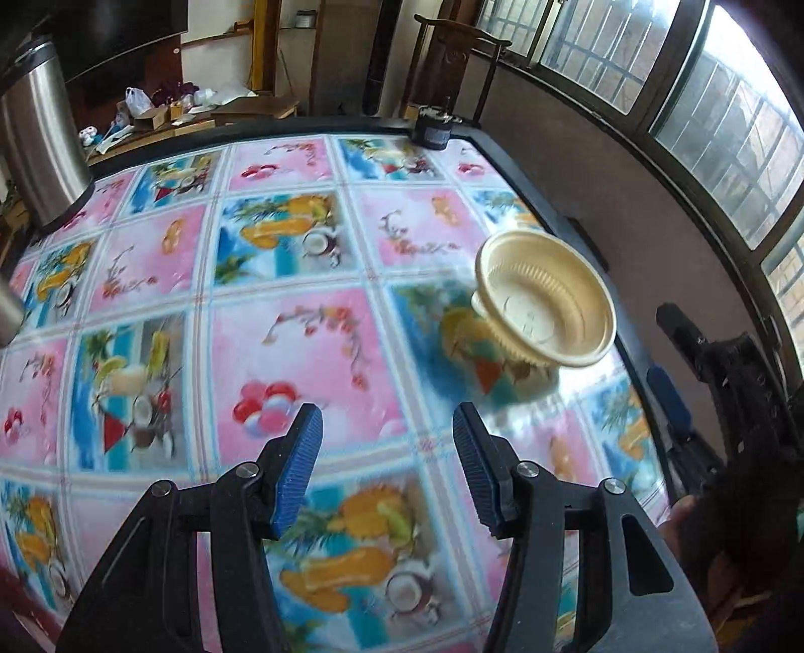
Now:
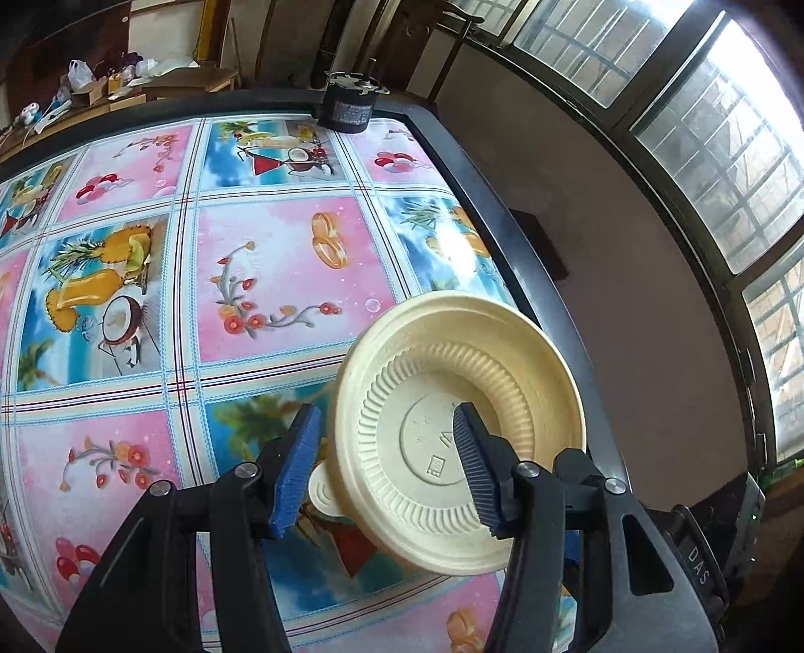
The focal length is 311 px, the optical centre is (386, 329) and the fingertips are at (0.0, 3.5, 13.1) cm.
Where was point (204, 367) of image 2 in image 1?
[386, 269]
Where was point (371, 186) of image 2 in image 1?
[461, 184]
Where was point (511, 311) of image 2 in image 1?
[563, 246]
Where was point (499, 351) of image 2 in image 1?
[556, 271]
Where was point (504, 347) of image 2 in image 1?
[559, 268]
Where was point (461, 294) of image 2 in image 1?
[529, 231]
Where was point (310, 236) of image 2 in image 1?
[432, 209]
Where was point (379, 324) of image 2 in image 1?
[486, 246]
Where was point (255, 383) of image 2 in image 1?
[418, 277]
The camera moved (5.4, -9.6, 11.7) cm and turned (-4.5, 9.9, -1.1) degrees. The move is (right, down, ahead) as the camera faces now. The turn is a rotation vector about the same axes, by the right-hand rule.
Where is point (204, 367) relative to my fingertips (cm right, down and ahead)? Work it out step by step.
Same point in image 1: (386, 269)
Lens distortion: too large to triangulate
Depth by eye ≈ 14.6 cm
Right of the camera ≈ -9.8 cm
Down from the camera ≈ 2.1 cm
From the fingertips = (right, down, depth) - fingertips = (-9.8, 2.1, 14.6) - (0.0, 3.5, 13.1) = (-9.8, -1.4, 1.5) cm
Between the fingers? no
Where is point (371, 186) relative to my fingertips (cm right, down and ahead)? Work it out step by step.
Same point in image 1: (461, 184)
Lens distortion: too large to triangulate
Depth by eye ≈ 25.6 cm
Right of the camera ≈ -1.3 cm
Down from the camera ≈ -12.7 cm
From the fingertips = (right, down, depth) - fingertips = (-1.3, -12.7, 25.6) - (0.0, 3.5, 13.1) = (-1.3, -16.2, 12.5) cm
Between the fingers? no
